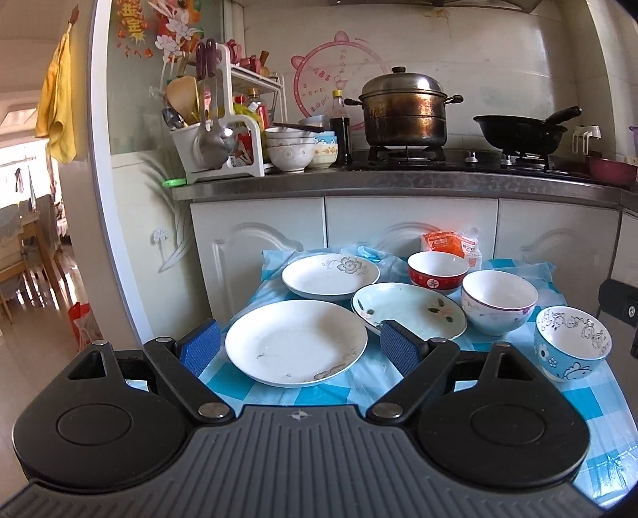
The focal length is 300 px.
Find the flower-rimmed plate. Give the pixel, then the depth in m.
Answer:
(331, 276), 0.533 m

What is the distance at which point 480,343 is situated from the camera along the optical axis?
315 millimetres

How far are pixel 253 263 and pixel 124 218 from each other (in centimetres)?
36.5

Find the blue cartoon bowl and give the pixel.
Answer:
(572,343)

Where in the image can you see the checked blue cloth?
[606,407]

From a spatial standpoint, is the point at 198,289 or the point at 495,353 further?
the point at 198,289

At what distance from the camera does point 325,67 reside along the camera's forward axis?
1016 millimetres

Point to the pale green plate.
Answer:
(409, 308)

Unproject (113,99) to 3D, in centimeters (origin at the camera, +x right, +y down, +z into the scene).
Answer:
(-47.3, -37.0, 52.6)

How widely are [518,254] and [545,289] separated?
0.112 meters

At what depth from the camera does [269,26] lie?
91.8 cm

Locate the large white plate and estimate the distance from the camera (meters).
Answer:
(296,343), 0.359 meters

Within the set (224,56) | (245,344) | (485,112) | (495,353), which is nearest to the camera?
(495,353)

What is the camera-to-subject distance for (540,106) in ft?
2.240

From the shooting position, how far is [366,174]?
1.948 feet

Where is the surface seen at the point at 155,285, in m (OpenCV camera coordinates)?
(-0.431, 0.093, 0.746)

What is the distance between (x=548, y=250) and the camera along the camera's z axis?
1.477 ft

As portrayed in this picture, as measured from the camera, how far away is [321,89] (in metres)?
1.043

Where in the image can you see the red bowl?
(438, 270)

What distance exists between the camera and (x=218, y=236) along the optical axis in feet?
2.611

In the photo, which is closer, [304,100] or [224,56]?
[224,56]

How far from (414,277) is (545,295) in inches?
10.07

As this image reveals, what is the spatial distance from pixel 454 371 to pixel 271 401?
0.775 ft
